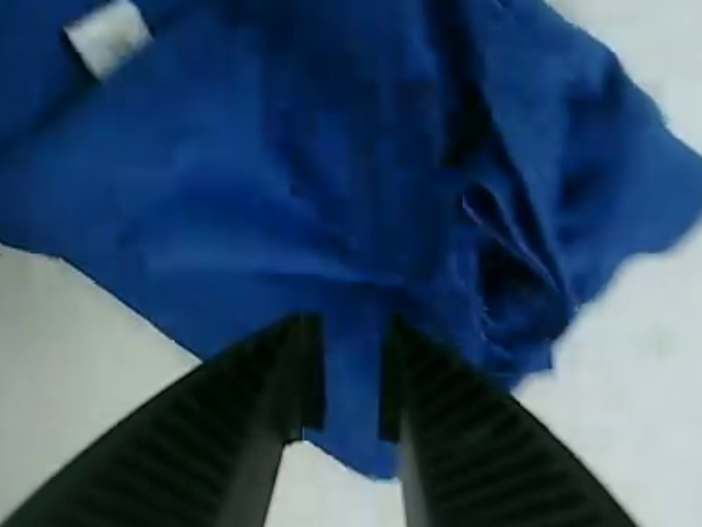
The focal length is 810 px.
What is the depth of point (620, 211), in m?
0.21
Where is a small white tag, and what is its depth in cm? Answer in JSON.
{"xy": [108, 36], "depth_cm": 20.0}
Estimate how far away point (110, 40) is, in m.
0.20
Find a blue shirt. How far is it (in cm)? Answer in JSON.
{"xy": [260, 117], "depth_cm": 20.3}
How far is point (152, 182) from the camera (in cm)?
19.8
